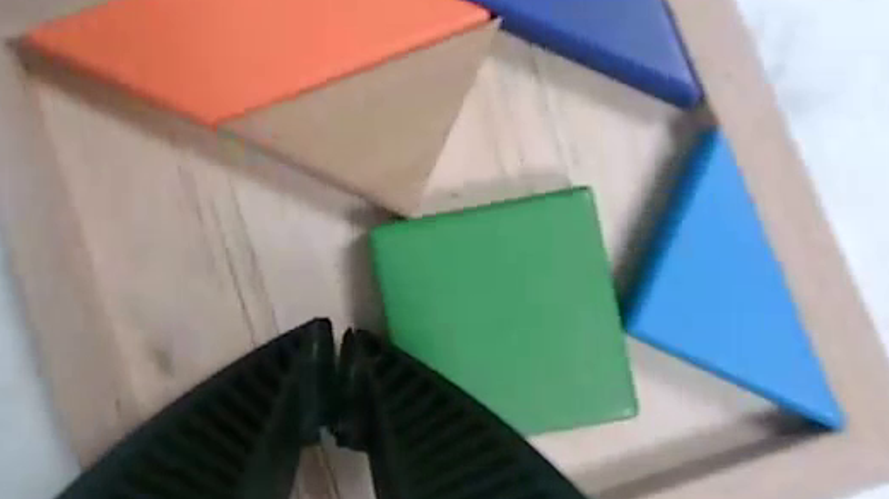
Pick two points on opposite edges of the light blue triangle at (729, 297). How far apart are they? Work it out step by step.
True size ≈ 2.8 cm
Edge pixels: (636, 337), (783, 275)
Size in the image = √((783 - 636)² + (337 - 275)²) = 160 px
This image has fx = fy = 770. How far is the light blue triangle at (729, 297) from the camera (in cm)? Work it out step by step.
Depth = focal length × true size / size in the image = 770 × 2.8 / 160 = 13.5 cm
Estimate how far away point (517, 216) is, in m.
0.135
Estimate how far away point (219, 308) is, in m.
0.145
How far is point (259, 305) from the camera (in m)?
0.145
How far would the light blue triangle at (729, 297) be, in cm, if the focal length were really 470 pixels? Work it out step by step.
Depth = focal length × true size / size in the image = 470 × 2.8 / 160 = 8.2 cm
